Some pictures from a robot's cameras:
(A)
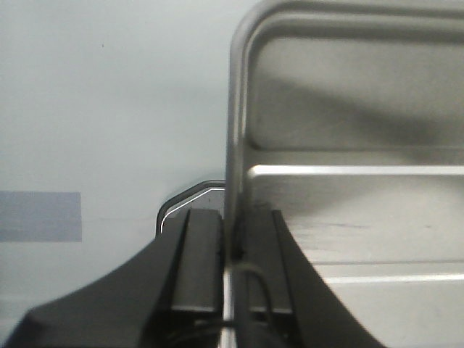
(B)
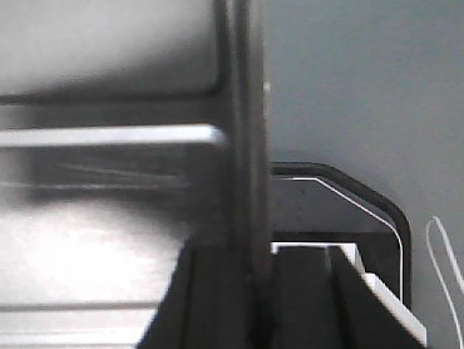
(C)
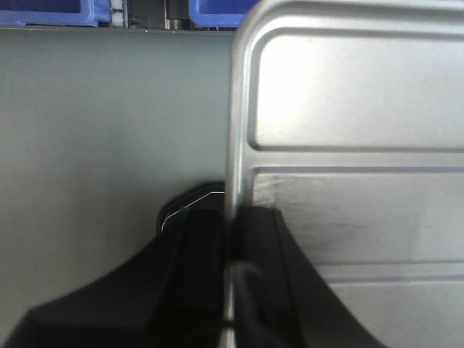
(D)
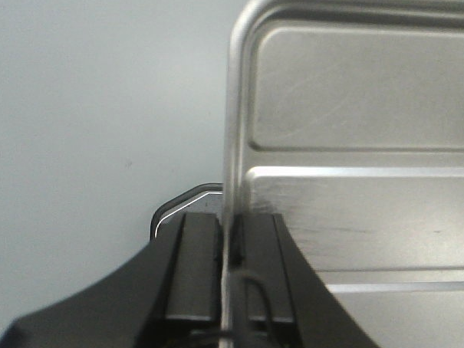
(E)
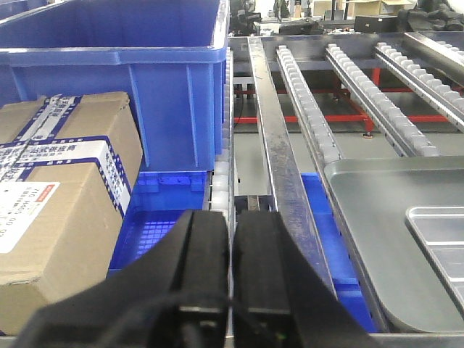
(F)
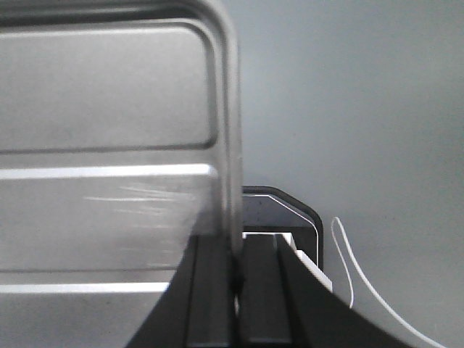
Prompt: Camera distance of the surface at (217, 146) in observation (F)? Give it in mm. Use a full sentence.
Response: The range from the camera to the surface at (217, 146) in observation (F) is 103 millimeters.

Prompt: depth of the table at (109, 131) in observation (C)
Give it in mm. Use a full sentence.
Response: The distance between the lens and the table at (109, 131) in observation (C) is 919 millimeters.

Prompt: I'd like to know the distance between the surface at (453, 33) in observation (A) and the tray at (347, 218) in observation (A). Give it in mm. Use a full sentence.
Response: Going straight from the surface at (453, 33) in observation (A) to the tray at (347, 218) in observation (A) covers 76 millimeters.

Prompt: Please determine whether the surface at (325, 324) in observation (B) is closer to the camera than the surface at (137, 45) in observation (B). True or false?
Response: True.

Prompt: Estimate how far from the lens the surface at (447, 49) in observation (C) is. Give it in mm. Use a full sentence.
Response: The range from the camera to the surface at (447, 49) in observation (C) is 119 millimeters.

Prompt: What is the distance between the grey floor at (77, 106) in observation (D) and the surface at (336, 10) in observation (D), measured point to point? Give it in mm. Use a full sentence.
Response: The Euclidean distance from the grey floor at (77, 106) in observation (D) to the surface at (336, 10) in observation (D) measures 913 millimeters.

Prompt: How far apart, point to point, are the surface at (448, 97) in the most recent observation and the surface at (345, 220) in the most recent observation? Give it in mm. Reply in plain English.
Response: Straight-line distance, the surface at (448, 97) in the most recent observation to the surface at (345, 220) in the most recent observation: 465 millimeters.

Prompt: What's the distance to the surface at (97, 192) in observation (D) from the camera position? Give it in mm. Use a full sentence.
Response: The distance between the lens and the surface at (97, 192) in observation (D) is 939 millimeters.

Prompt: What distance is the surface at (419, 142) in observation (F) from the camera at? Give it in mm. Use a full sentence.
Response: The scene depth at the surface at (419, 142) in observation (F) is 992 millimeters.

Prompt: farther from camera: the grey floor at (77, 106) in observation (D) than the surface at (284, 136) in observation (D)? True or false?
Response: True.

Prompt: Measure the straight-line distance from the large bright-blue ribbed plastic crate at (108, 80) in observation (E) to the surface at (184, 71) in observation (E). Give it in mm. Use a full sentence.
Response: The segment joining the large bright-blue ribbed plastic crate at (108, 80) in observation (E) and the surface at (184, 71) in observation (E) has a length of 92 millimeters.

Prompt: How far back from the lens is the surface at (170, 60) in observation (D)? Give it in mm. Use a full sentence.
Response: The distance from the camera to the surface at (170, 60) in observation (D) comes out to 915 millimeters.

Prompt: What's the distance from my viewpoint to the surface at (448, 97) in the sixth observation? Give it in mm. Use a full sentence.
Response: The surface at (448, 97) in the sixth observation appears at a camera distance of 1013 millimeters.

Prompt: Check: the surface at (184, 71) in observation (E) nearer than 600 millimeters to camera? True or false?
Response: True.

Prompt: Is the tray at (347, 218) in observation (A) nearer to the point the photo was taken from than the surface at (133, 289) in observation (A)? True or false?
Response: False.

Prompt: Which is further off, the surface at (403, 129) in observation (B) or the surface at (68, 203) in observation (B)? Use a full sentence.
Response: Looking at the surface at (403, 129) in observation (B) and the surface at (68, 203) in observation (B), the one further back is the surface at (403, 129) in observation (B).

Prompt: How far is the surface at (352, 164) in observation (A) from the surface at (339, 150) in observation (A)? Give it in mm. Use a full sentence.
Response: The 3D distance between the surface at (352, 164) in observation (A) and the surface at (339, 150) in observation (A) comes to 9 millimeters.

